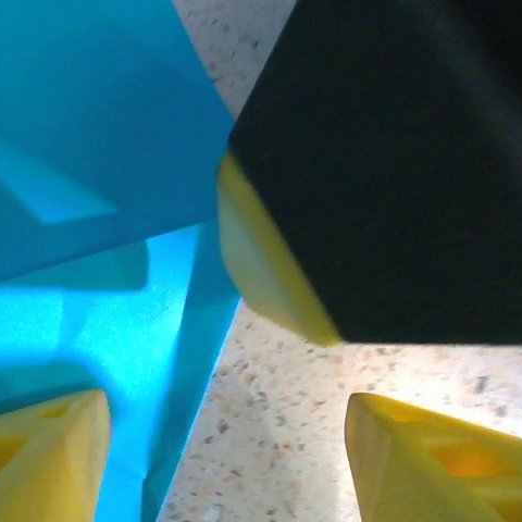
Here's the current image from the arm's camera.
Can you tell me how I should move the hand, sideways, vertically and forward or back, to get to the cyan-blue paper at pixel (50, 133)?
2.0 inches to the left, 2.0 inches up, 2.3 inches forward

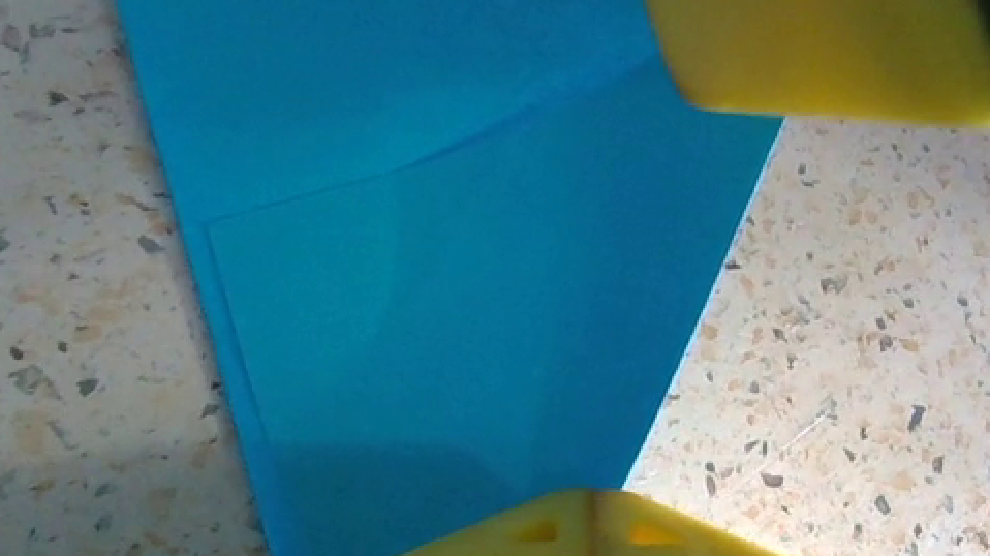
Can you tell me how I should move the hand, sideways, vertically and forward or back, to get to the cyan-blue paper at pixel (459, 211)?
0.8 inches to the left, 0.9 inches up, 1.7 inches forward

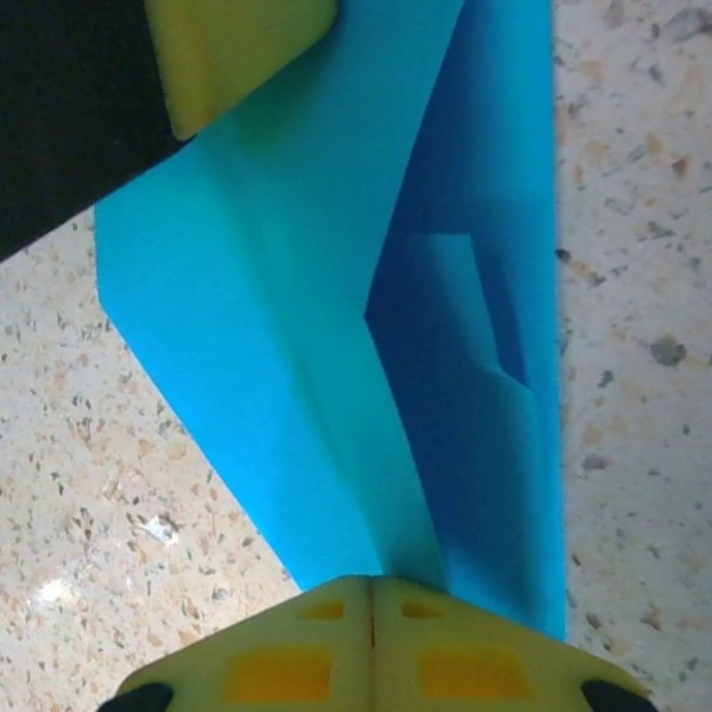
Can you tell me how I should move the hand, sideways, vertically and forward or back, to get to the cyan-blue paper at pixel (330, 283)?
0.3 inches to the left, 1.5 inches up, 1.1 inches forward

